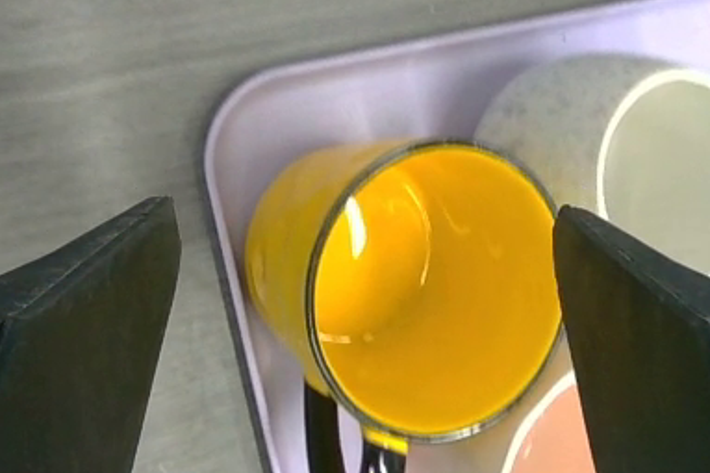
fingertips to the yellow cup at 401,269	0.139 metres
fingertips to the cream mug at 636,140	0.178 metres
